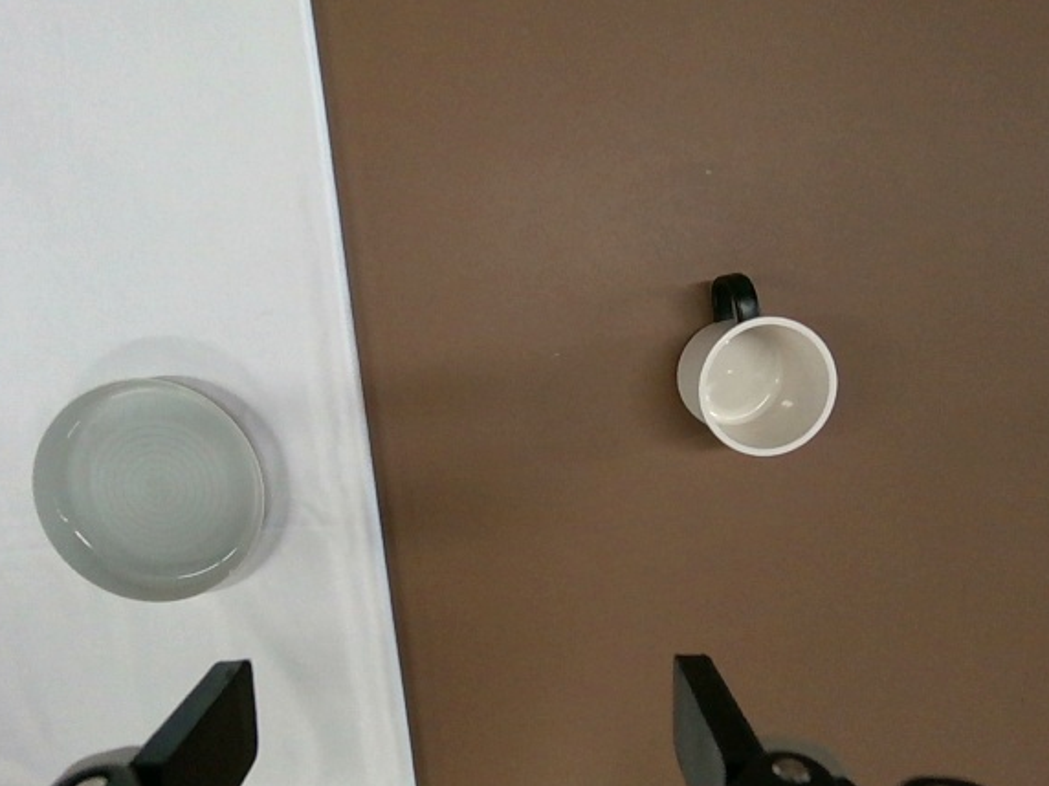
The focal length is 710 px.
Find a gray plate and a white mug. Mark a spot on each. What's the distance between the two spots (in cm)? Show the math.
Gray plate: at (151, 488), depth ≈ 57.5 cm
White mug: at (763, 387), depth ≈ 55.8 cm
Gap across the image ≈ 49.8 cm
Depth gap = 57.5 - 55.8 = 1.7 cm
Distance = sqrt(gap across the image^2 + depth gap^2) = sqrt(49.8^2 + 1.7^2) = 49.8 cm
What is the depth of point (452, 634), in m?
0.60
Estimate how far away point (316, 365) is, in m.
0.56
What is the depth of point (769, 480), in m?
0.58
